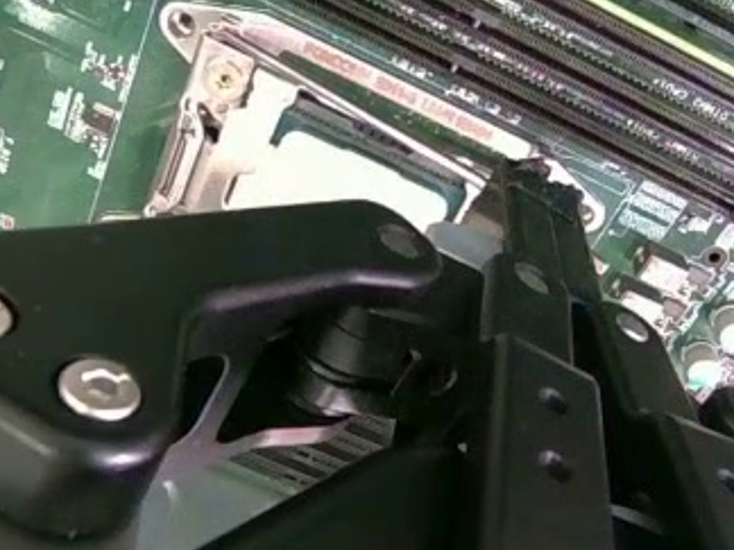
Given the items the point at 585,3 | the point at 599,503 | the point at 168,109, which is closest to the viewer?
the point at 599,503

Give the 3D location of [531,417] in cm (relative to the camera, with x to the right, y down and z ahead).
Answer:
(1.7, 1.4, 8.9)

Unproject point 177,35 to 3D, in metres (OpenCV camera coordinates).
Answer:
(-0.039, -0.049, 0.189)

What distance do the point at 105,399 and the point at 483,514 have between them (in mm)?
33

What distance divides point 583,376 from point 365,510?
0.034 meters

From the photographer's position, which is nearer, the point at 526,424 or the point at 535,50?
the point at 526,424

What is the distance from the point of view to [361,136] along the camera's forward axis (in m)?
0.191

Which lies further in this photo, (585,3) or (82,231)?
(585,3)

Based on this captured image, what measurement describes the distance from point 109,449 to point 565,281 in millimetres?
76

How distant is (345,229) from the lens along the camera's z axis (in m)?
0.114

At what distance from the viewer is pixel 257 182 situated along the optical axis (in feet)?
0.648

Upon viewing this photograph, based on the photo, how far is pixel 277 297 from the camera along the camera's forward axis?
0.099m

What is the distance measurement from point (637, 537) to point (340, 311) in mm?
43

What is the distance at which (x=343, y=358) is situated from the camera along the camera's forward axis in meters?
0.112

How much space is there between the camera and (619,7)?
6.64 inches

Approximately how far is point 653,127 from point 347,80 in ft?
0.209

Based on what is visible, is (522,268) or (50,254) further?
(522,268)

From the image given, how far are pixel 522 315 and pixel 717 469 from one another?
31 mm

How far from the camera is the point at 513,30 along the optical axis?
0.569 ft

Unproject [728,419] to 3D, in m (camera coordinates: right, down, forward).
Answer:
(0.048, 0.019, 0.114)

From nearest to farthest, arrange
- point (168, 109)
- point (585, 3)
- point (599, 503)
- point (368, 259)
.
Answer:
point (599, 503) → point (368, 259) → point (585, 3) → point (168, 109)

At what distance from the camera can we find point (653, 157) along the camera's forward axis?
18.3 cm

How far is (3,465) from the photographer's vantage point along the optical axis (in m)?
0.072
